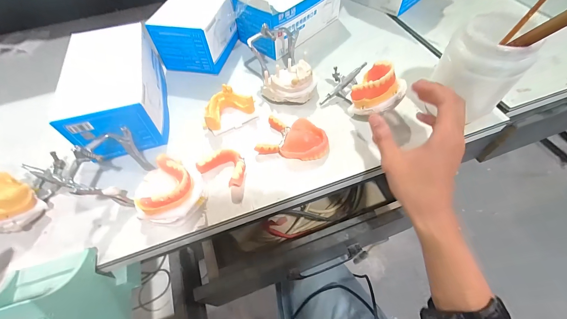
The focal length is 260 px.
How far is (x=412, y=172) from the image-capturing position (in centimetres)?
26.9

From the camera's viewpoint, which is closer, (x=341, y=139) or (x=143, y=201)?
(x=143, y=201)

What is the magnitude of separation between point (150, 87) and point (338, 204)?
1.186 ft

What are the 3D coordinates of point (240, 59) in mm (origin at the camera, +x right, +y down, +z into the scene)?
(-79, -183, 469)

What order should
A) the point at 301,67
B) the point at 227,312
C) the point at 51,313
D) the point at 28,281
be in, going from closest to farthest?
1. the point at 51,313
2. the point at 28,281
3. the point at 301,67
4. the point at 227,312

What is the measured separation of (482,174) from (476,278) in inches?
43.99

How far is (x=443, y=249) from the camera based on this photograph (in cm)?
26.8

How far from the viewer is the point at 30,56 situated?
0.516 m

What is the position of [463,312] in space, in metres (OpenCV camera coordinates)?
(0.188, 0.160, 0.268)

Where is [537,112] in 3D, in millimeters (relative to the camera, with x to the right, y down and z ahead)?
(459, -85, 463)

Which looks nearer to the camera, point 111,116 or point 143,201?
point 143,201

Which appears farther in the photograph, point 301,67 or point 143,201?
point 301,67

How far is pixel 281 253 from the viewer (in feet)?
1.455

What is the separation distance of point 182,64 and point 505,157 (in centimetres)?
129.3

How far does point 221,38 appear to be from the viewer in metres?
0.433

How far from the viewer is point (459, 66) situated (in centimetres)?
30.5

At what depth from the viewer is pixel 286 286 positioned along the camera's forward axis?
0.522 meters

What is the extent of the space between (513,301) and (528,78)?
1016 millimetres

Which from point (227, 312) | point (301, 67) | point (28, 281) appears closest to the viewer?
point (28, 281)

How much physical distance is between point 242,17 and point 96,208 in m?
0.371

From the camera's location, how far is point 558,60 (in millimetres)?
428

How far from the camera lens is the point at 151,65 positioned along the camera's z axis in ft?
1.253

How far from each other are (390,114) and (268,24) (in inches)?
9.33
